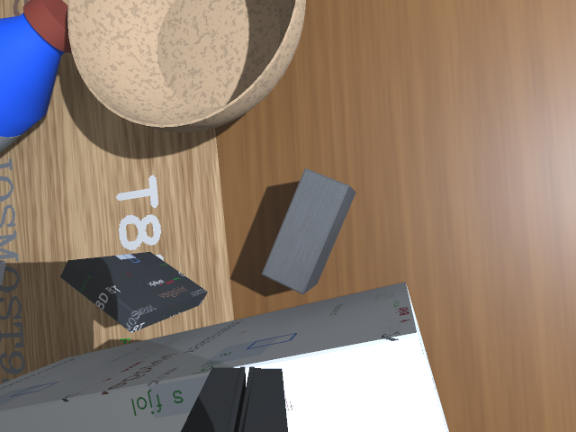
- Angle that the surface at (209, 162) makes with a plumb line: 90 degrees
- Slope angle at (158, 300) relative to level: 90 degrees
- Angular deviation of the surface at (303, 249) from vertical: 90 degrees
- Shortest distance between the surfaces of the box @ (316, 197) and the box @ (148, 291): 1.9 inches
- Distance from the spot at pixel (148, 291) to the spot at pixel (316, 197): 3.7 inches
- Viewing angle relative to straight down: 16 degrees
